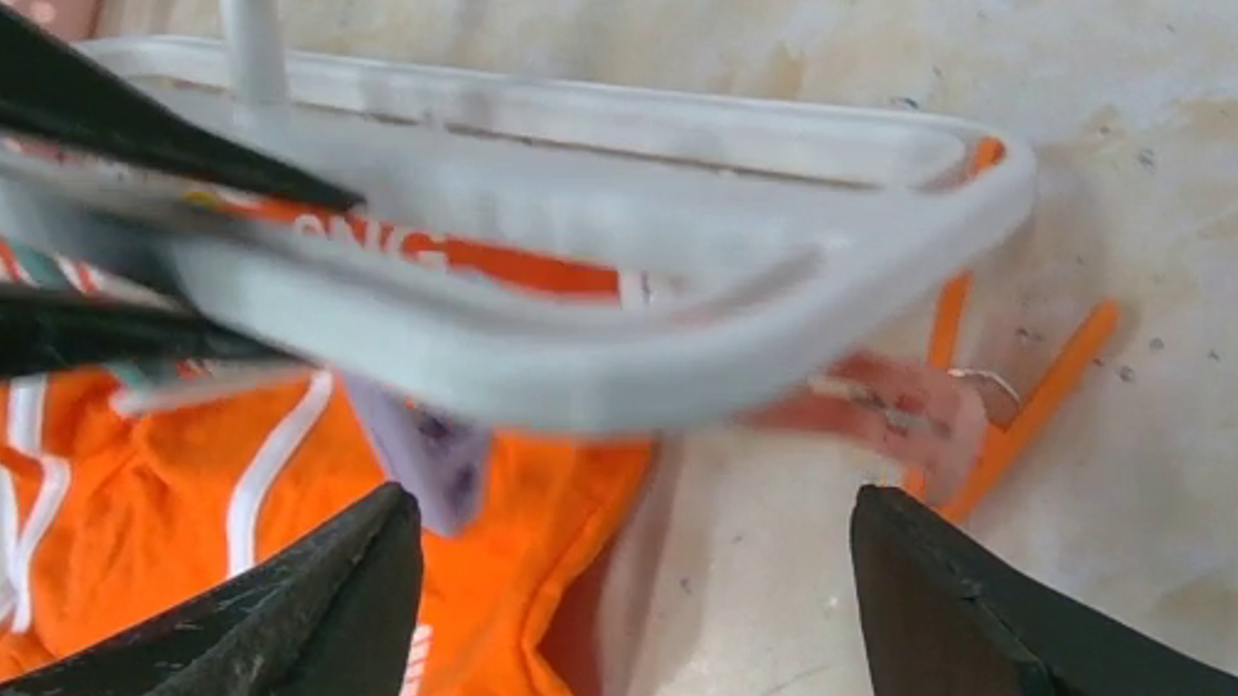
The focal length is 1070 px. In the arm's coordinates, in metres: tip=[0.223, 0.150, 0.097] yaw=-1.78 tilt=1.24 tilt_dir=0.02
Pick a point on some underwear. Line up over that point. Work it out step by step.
Underwear: pixel (166, 483)
Going straight down, the gripper lands at: (879, 562)
Offset right in the image ~ -0.221 m
Offset up in the image ~ 0.035 m
Image right, in the arm's axes = (cos(yaw), sin(yaw)) = (cos(-1.78), sin(-1.78)) = (-0.208, -0.978)
Image up, in the arm's axes = (-sin(yaw), cos(yaw)) = (0.978, -0.208)
Move = offset right * image right + offset up * image up = -0.221 * (-0.208, -0.978) + 0.035 * (0.978, -0.208) = (0.080, 0.209) m
New position = tip + move = (0.223, 0.150) + (0.080, 0.209) = (0.303, 0.359) m
Length of the move = sqrt(0.080**2 + 0.209**2) = 0.224 m
Already lined up (within 0.02 m)? 0.224 >= 0.02, so no
